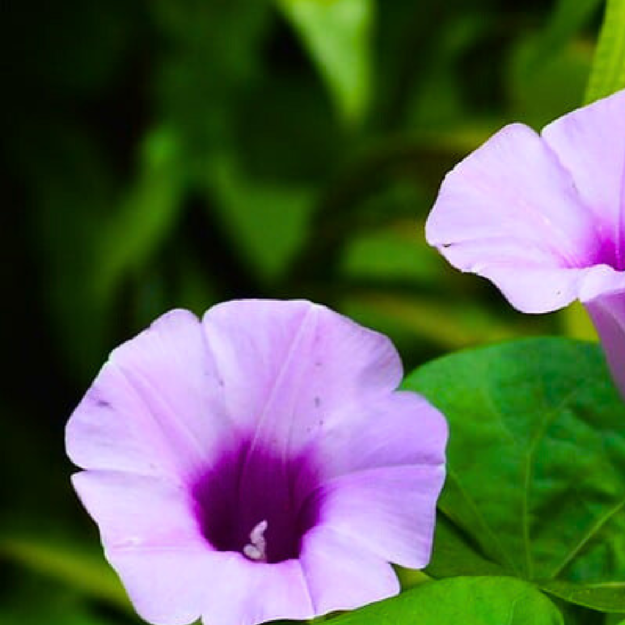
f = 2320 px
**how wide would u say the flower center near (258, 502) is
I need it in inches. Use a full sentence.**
The flower center near (258, 502) measures 0.8in across.

